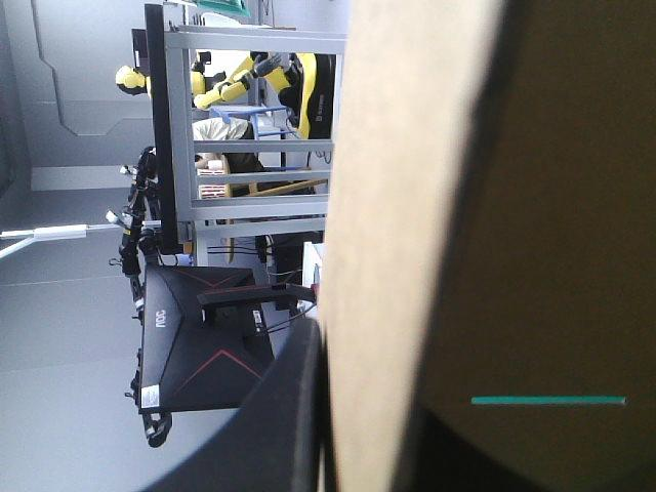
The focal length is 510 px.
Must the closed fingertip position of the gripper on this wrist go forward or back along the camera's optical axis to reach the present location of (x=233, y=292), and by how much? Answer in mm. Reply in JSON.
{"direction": "forward", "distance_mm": 1496}

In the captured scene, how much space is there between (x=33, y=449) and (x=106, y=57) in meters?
3.308

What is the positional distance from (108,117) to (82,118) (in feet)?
0.719

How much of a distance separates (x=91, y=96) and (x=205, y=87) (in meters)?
1.727

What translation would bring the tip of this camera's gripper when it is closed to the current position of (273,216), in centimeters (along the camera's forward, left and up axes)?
(205.0, 21.7, 4.8)

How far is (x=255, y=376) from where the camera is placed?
1432 millimetres

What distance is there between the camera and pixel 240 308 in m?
1.678

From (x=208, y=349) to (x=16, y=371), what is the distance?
2101 mm

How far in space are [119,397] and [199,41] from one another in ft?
6.797

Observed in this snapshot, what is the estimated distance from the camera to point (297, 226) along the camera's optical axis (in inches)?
86.50

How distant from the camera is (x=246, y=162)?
319.7cm

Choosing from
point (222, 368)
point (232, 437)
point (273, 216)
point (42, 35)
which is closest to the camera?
point (232, 437)

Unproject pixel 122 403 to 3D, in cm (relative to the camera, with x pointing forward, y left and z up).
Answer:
(285.4, 112.0, -102.1)

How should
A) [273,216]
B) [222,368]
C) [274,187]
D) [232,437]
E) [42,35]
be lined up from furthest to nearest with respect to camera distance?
[42,35] → [274,187] → [273,216] → [222,368] → [232,437]

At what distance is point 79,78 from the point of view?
15.031 feet

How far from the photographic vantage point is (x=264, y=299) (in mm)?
1631

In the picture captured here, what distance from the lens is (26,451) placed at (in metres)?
2.567

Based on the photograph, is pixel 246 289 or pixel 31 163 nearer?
pixel 246 289

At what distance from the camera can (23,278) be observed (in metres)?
3.617

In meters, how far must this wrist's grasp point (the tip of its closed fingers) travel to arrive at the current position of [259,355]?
1.453

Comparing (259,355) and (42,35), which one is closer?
(259,355)

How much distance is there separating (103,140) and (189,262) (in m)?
3.342

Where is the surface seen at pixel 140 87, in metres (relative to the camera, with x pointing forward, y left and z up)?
(3.537, 1.264, 0.924)

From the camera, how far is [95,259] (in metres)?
3.854

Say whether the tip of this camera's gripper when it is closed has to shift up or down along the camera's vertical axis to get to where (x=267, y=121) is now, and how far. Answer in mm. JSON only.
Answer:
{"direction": "up", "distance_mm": 715}

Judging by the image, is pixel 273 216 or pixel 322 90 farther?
pixel 322 90

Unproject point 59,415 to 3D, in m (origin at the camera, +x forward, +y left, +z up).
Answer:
(2.746, 1.411, -1.047)
